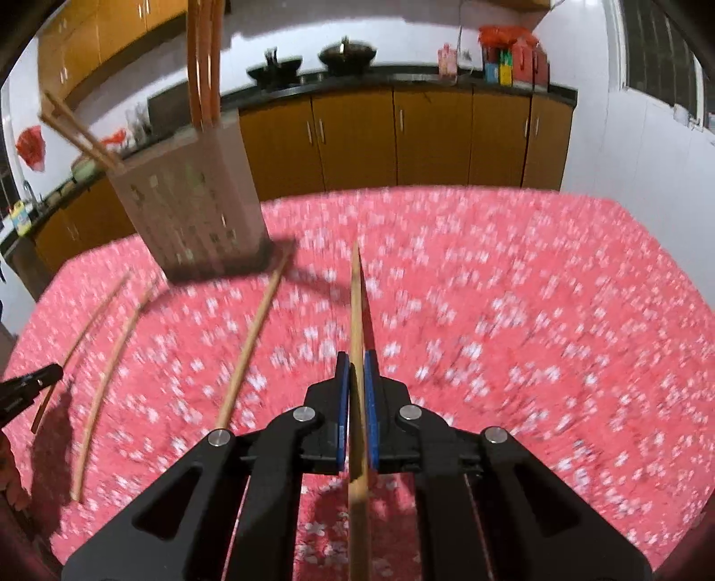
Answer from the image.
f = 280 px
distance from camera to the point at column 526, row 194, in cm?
34.2 cm
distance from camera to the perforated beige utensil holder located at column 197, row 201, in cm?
19.4 cm
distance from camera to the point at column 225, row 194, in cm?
19.3 cm
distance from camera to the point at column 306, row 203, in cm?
34.7 cm
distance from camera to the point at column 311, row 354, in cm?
18.3 cm
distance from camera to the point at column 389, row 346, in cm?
18.2 cm
